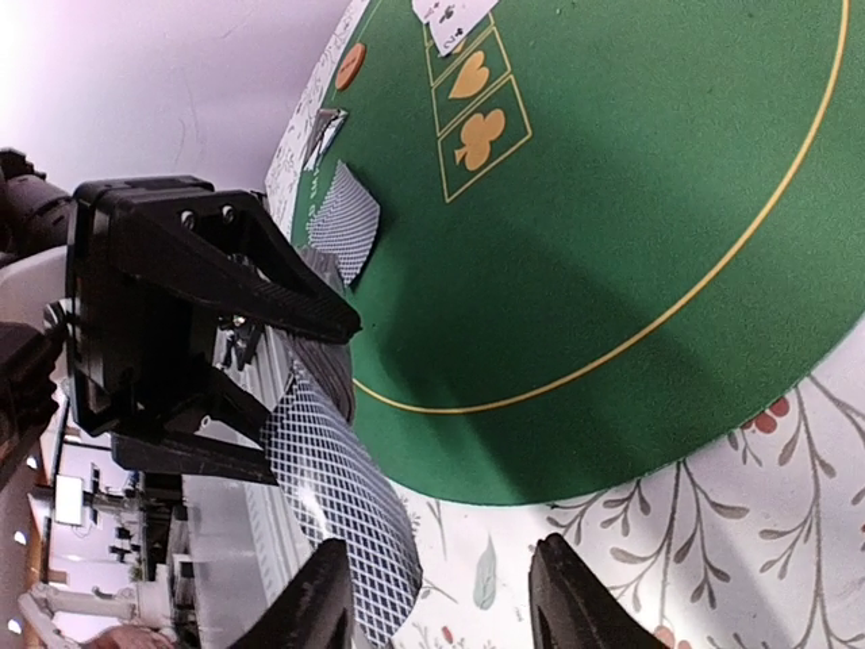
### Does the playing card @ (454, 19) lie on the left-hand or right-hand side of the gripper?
right

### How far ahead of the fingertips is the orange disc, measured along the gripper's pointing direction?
37.5 cm

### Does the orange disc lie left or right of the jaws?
left

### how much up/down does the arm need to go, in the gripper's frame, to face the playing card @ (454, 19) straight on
up 15.1 cm

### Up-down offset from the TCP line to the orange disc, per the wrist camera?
up 14.4 cm

